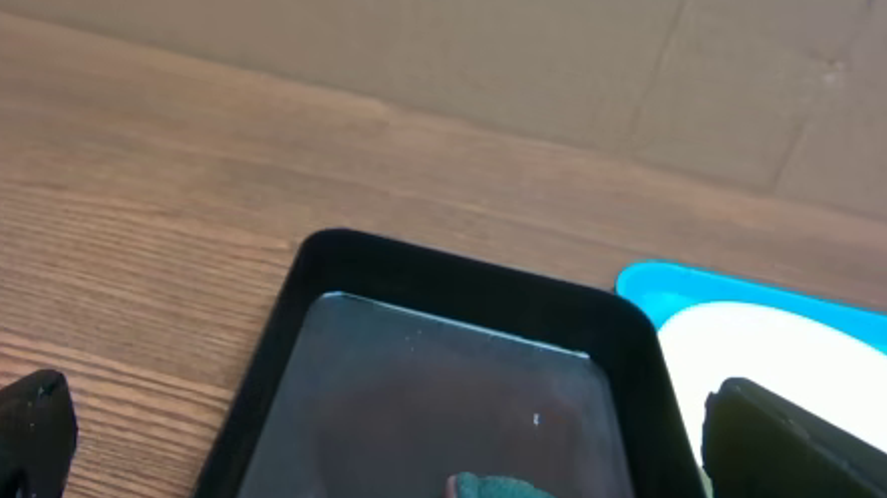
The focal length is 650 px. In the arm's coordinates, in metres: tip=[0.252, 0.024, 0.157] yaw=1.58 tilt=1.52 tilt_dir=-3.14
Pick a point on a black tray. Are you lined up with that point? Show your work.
Black tray: pixel (444, 364)
Where the gripper would land if lowered straight down: below the picture
Error right in the picture ~ 0.064 m
Error up in the picture ~ 0.182 m
Picture right, in the arm's axes = (cos(yaw), sin(yaw)) = (cos(1.58), sin(1.58)) = (-0.009, 1.000)
Picture up, in the arm's axes = (-sin(yaw), cos(yaw)) = (-1.000, -0.009)
Move = error right * picture right + error up * picture up = 0.064 * (-0.009, 1.000) + 0.182 * (-1.000, -0.009) = (-0.183, 0.062) m
Goal = tip + move = (0.252, 0.024) + (-0.183, 0.062) = (0.069, 0.086) m
Length of the move = sqrt((-0.183)**2 + 0.062**2) = 0.193 m
Lined up (within 0.02 m)? 0.193 >= 0.02, so no
